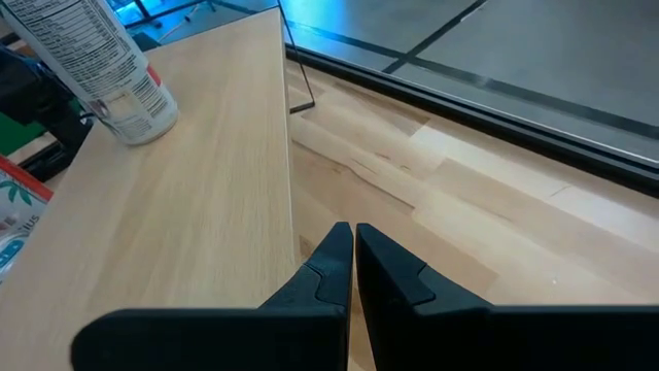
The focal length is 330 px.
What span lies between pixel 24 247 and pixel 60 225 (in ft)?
0.079

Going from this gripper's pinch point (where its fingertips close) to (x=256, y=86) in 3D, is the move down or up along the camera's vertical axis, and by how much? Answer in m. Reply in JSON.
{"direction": "up", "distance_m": 0.098}

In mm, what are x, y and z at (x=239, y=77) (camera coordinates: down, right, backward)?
(-93, -78, -299)

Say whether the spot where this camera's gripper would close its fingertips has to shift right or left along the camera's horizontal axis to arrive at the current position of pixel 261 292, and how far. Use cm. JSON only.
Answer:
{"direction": "left", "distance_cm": 4.1}

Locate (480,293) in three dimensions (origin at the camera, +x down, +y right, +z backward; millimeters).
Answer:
(89, 123, -266)

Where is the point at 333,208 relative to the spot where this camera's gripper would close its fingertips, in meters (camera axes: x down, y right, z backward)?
(0.010, -0.004, -0.247)

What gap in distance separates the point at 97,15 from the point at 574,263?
384 millimetres

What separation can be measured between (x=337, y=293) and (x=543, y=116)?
5.506 ft

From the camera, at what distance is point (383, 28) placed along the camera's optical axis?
7.447 feet

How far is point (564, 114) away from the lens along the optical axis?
4.604 ft

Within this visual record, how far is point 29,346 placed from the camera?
166mm

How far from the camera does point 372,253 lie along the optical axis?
82mm

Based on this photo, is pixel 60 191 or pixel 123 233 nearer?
pixel 123 233

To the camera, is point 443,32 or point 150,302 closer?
point 150,302

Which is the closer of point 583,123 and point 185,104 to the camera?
point 185,104

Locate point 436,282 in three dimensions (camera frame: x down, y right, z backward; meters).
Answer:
(0.020, 0.022, -0.067)

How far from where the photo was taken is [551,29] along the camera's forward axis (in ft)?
5.872

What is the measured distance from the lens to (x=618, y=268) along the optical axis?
252mm

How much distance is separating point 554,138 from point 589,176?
0.156 ft

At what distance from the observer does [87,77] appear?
224mm

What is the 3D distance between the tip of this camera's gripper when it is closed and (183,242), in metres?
0.121

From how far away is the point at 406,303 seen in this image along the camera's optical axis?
0.060m

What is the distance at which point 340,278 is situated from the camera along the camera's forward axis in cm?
6.8

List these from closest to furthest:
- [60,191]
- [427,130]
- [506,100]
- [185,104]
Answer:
[60,191], [185,104], [427,130], [506,100]

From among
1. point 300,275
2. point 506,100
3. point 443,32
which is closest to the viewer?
point 300,275

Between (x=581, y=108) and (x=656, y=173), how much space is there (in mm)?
1409

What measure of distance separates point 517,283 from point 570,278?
0.127 ft
